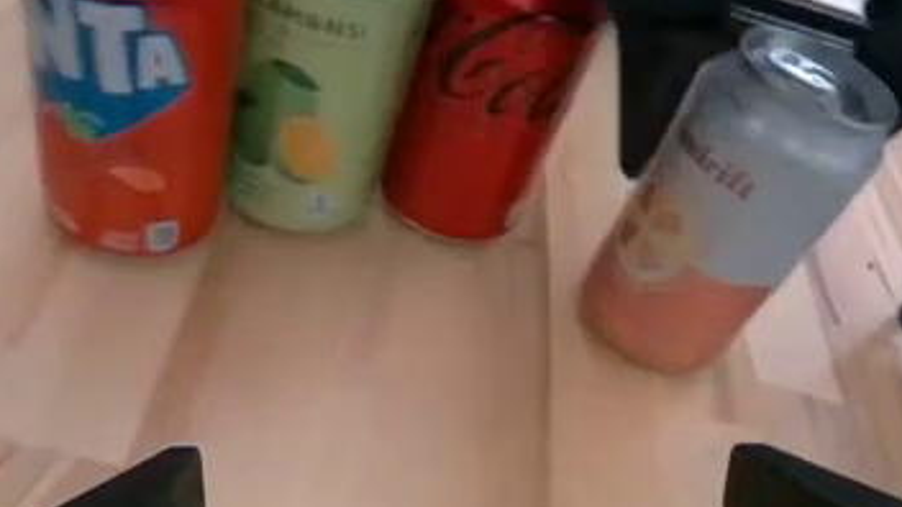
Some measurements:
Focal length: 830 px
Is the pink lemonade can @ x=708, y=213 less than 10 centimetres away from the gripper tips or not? no
